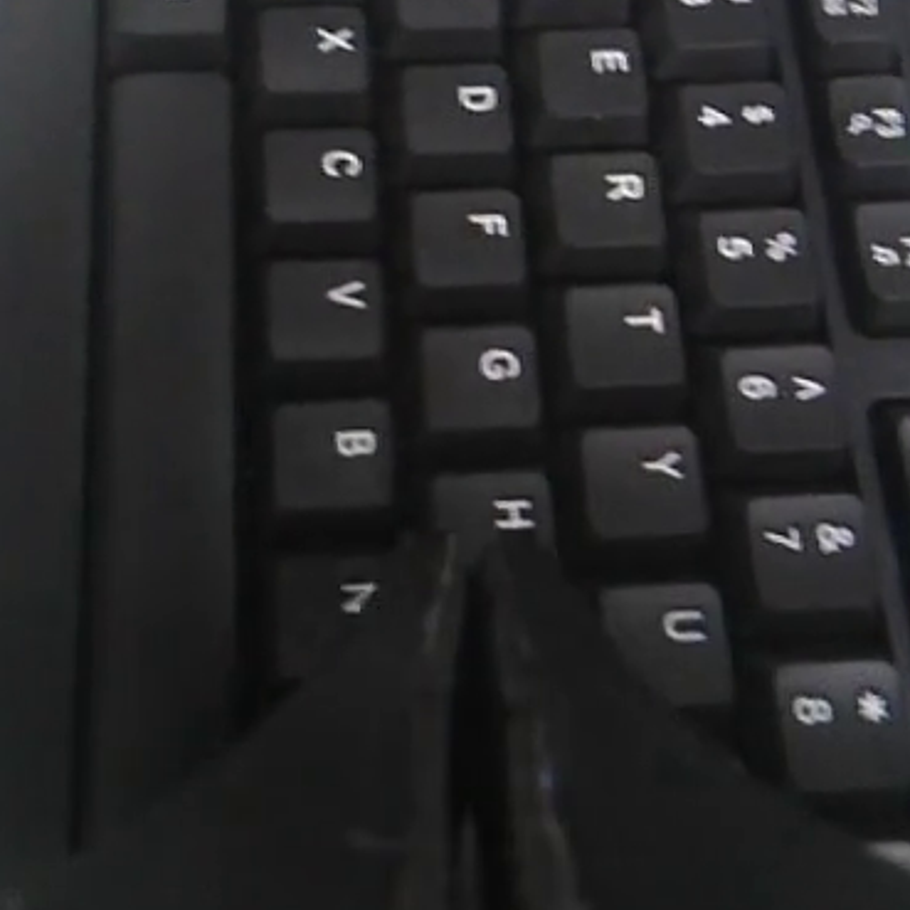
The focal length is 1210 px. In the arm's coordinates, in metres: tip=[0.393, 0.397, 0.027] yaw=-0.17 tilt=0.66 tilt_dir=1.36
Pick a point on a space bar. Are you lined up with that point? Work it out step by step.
Space bar: at (159, 644)
Spot straight below the gripper: (459, 689)
Offset right in the image: about -0.034 m
Offset up in the image: about 0.004 m
Image right, in the arm's axes = (cos(yaw), sin(yaw)) = (cos(-0.17), sin(-0.17)) = (0.986, -0.169)
Image up, in the arm's axes = (-sin(yaw), cos(yaw)) = (0.169, 0.986)
Move = offset right * image right + offset up * image up = -0.034 * (0.986, -0.169) + 0.004 * (0.169, 0.986) = (-0.033, 0.010) m
Target = tip + move = (0.393, 0.397) + (-0.033, 0.010) = (0.360, 0.407) m
Distance to move = sqrt((-0.033)^2 + 0.010^2) = 0.034 m
Lined up (within 0.02 m)? 0.034 >= 0.02, so no
